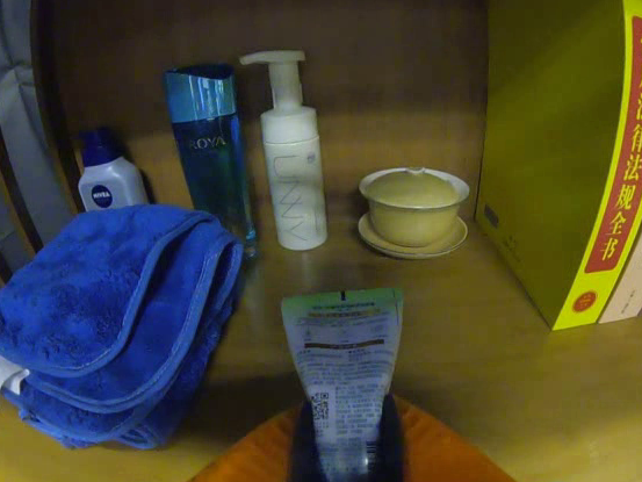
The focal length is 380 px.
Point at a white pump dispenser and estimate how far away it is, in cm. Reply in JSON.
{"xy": [293, 162], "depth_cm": 28.3}
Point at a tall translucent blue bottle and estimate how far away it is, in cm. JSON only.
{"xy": [209, 151], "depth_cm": 26.0}
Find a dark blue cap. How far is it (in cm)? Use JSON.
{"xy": [98, 148], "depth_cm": 27.5}
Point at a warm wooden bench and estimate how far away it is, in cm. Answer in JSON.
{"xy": [584, 391], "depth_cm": 18.2}
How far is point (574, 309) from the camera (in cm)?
21.7
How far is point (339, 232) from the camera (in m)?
0.35
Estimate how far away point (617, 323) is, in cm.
22.4
